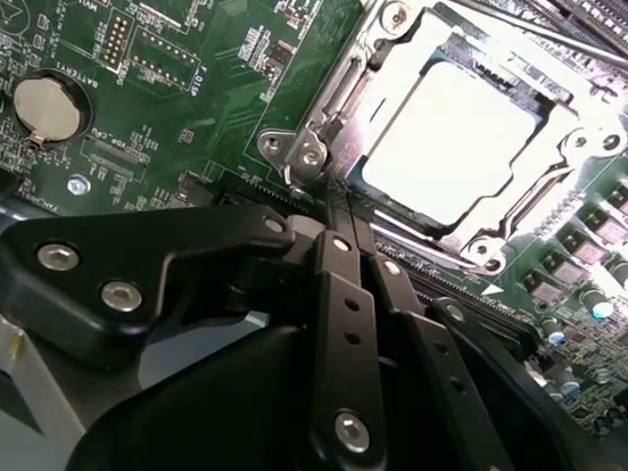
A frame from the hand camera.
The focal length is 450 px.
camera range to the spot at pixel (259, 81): 13.7 centimetres
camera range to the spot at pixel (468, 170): 14.4 centimetres
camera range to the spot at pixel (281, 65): 13.5 centimetres
